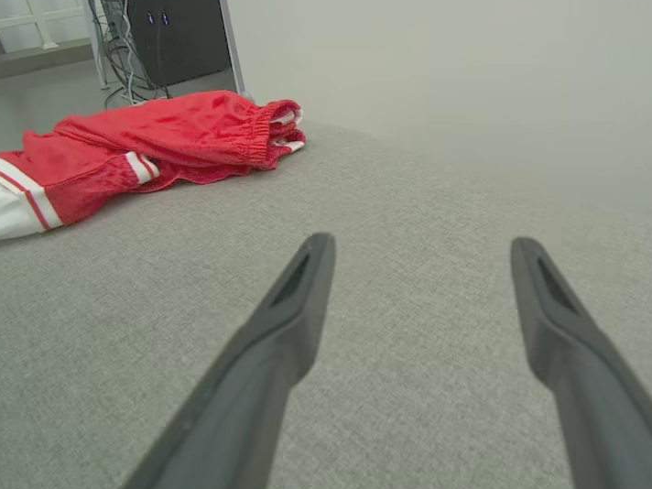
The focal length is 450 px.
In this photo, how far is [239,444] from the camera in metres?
0.068

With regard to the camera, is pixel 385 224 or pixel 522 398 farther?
pixel 385 224

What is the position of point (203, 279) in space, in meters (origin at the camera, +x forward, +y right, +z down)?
(0.298, -0.073, 0.021)

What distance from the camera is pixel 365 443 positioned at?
0.188 m

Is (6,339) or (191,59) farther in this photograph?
(191,59)

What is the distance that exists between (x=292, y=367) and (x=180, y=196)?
1.127ft

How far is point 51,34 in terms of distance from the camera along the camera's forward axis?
2.530m

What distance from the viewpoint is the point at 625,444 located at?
0.181ft

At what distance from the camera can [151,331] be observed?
0.268 m

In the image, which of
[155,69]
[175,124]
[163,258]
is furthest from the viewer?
[155,69]

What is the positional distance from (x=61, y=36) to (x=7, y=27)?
0.730 ft

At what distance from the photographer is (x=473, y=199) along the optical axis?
34.9cm

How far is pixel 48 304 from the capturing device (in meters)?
0.307

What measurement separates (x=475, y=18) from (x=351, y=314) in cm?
55.8

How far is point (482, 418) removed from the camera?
0.185 metres

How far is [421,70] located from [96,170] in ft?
1.742

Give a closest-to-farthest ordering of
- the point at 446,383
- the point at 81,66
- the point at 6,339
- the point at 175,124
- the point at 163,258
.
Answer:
1. the point at 446,383
2. the point at 6,339
3. the point at 163,258
4. the point at 175,124
5. the point at 81,66

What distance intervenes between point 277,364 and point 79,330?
23.9 cm

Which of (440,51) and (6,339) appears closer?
(6,339)

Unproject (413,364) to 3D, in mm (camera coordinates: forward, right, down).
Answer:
(215, 42, 58)

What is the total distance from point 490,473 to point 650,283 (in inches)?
6.43

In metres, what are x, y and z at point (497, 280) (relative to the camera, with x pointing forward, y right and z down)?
(0.255, 0.101, 0.022)

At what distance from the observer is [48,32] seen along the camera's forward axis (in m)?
2.516
